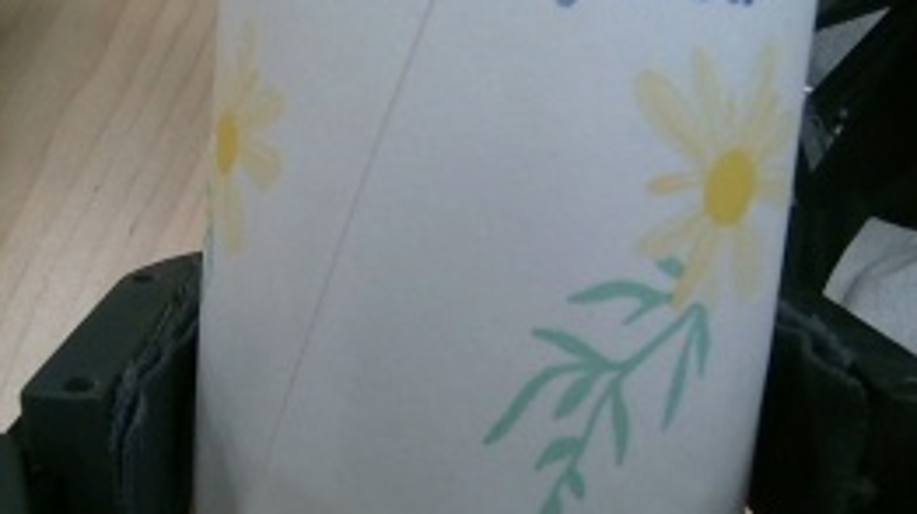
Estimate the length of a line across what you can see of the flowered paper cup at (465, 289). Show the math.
Real span ≈ 5.4 cm
Edge pixels: (205, 272), (771, 309)
Apparent span = √((771 - 205)² + (309 - 272)²) = 567 px
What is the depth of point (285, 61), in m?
0.063
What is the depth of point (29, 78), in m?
0.234
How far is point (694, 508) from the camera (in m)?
0.070
